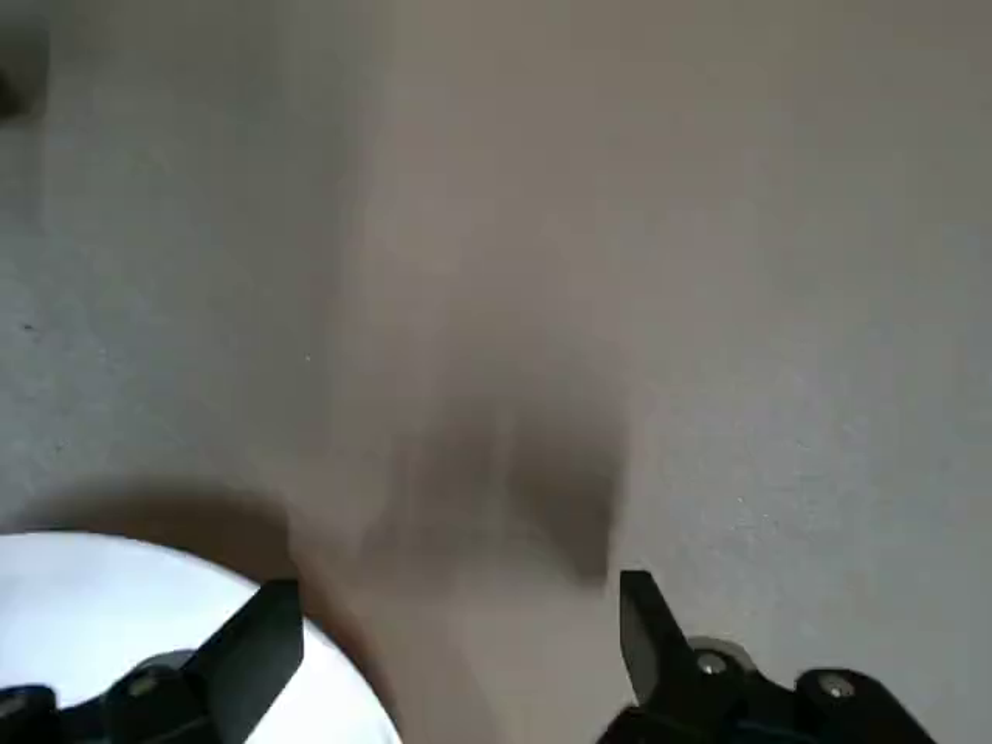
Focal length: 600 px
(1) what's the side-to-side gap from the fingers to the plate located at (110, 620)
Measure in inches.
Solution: left: 3.7
